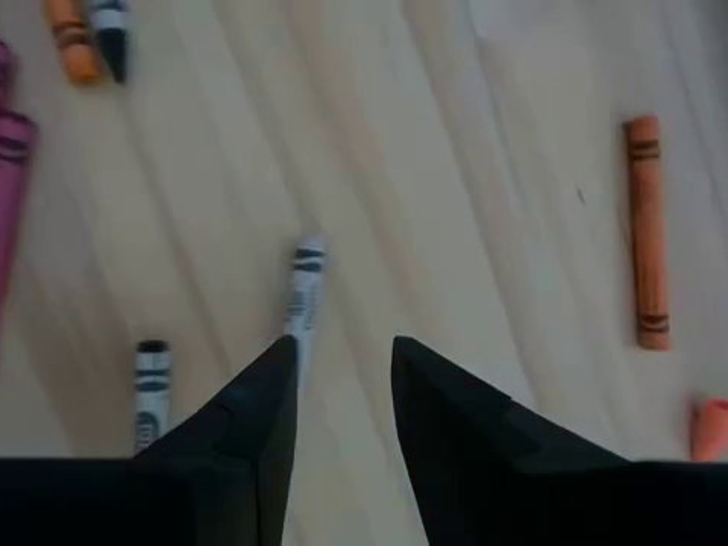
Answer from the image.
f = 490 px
Question: Does the end effector need a leftward or rightward shift to align with the orange crayon @ 643,229?
Answer: Right.

Question: tool tip to the thin silvery-grey wax crayon @ 302,291, distance please
Report lengths in cm.
Answer: Roughly 4.5cm.

Question: Forward gap along the gripper's axis between gripper tips and the orange crayon @ 643,229? Report lengths in cm.
Answer: Roughly 7.0cm.

